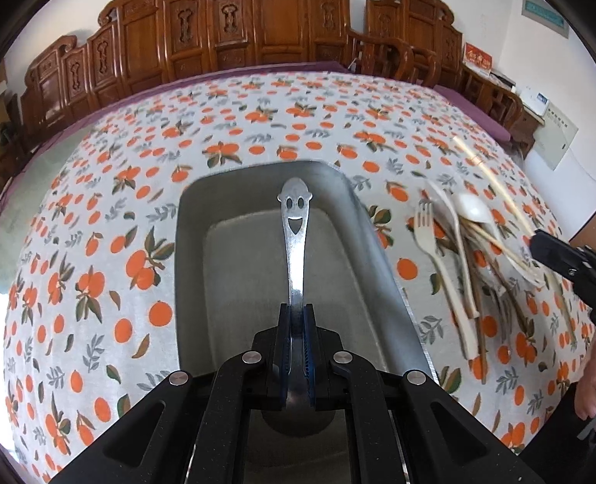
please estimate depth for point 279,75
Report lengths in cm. Roughly 47.7 cm from the viewpoint.
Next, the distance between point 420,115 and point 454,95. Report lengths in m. I'd say 0.978 m.
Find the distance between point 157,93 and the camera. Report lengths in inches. Approximately 30.2 in.
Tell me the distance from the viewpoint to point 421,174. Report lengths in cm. Its depth is about 26.9 cm.
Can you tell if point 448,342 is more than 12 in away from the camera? No
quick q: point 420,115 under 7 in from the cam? No
